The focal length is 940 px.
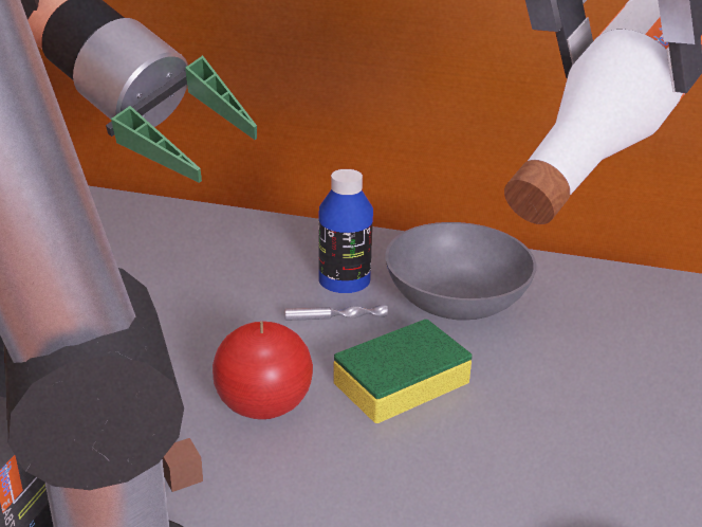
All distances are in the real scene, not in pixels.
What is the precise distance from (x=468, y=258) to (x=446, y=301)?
0.13 meters

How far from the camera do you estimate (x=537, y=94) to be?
1.12 m

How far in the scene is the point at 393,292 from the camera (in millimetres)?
960

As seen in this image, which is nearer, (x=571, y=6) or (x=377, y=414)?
(x=571, y=6)

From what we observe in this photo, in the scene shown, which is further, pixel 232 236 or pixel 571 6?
pixel 232 236

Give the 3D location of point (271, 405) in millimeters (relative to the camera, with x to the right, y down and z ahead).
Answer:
(-63, 113, 754)

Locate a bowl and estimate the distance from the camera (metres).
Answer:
(460, 269), 0.984 metres

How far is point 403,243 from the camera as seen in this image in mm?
966

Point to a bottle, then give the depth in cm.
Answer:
(345, 235), 92.2 cm

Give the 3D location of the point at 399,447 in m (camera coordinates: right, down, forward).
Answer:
(0.039, 0.149, 0.764)

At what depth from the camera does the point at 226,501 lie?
0.71m

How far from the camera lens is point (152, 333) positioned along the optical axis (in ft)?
1.68

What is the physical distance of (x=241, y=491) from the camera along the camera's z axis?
2.359 ft

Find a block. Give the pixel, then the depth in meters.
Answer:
(182,466), 0.710 meters

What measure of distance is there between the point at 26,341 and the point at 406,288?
0.47m

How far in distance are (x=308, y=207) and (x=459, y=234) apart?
0.33 metres

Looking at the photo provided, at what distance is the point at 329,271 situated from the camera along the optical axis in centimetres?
94.9

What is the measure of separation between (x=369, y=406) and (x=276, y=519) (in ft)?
0.43

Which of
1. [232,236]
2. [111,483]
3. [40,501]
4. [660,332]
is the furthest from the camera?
[232,236]

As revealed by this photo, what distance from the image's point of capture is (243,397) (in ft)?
2.46
